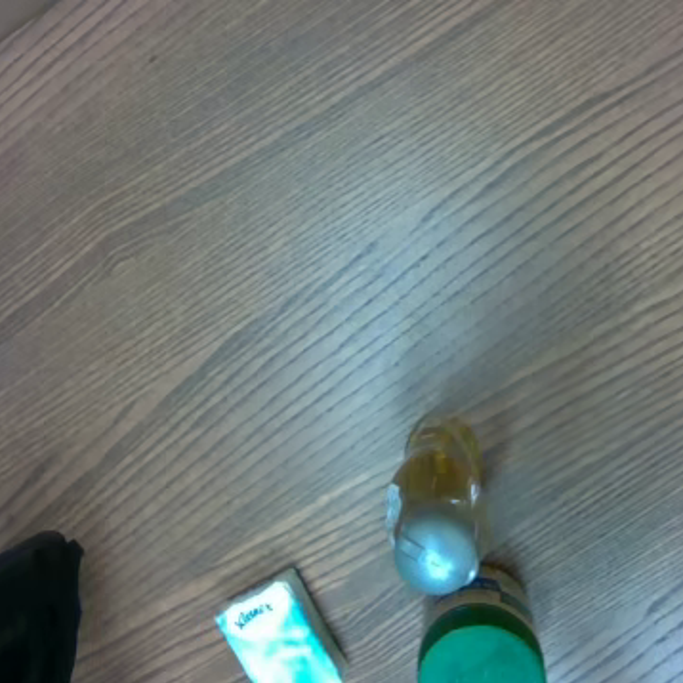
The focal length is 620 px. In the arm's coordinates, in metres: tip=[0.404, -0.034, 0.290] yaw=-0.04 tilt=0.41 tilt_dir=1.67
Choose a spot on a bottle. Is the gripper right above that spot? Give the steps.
Bottle: pixel (434, 517)
Going straight down, the gripper lands at: (434, 387)
Error right in the image ≈ 0.002 m
Error up in the image ≈ -0.034 m
Image right, in the arm's axes = (cos(yaw), sin(yaw)) = (cos(-0.04), sin(-0.04)) = (0.999, -0.040)
Image up, in the arm's axes = (-sin(yaw), cos(yaw)) = (0.040, 0.999)
Move = error right × image right + error up × image up = 0.002 × (0.999, -0.040) + (-0.034) × (0.040, 0.999) = (0.001, -0.034) m
Goal = tip + move = (0.404, -0.034) + (0.001, -0.034) = (0.405, -0.068) m
Length of the move = √(0.001² + (-0.034)²) = 0.034 m
Lined up (within 0.02 m)? 0.034 ≥ 0.02, so no
